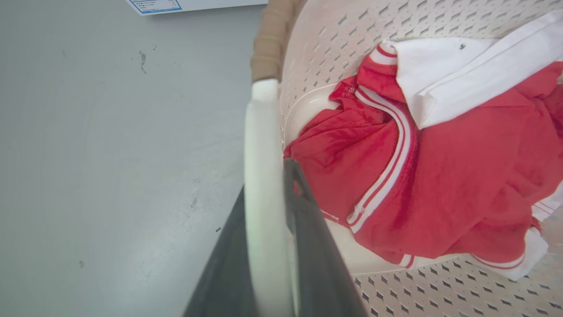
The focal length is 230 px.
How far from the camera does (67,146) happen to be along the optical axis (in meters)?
0.439

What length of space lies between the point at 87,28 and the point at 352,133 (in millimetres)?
563

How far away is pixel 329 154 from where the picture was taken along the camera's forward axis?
23.8cm

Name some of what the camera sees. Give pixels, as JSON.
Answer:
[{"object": "red-and-white garment", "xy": [443, 178]}]

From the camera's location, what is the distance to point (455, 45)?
206 millimetres

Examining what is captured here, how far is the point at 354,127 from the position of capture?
0.780ft

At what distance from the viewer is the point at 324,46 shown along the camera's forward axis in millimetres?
191

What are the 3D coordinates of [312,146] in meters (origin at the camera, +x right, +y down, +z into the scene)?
(0.032, -0.012, 0.235)

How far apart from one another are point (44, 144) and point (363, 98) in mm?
596

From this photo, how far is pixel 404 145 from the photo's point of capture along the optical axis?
22.0 centimetres

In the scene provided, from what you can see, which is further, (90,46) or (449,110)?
(90,46)

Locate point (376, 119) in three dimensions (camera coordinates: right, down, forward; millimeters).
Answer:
(101, -42, 242)

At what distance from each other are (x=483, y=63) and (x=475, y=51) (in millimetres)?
17

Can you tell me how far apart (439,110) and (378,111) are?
0.055 m

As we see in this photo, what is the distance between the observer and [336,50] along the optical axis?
201 millimetres

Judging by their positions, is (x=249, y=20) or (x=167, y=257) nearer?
(x=167, y=257)

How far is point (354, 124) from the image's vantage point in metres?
0.244
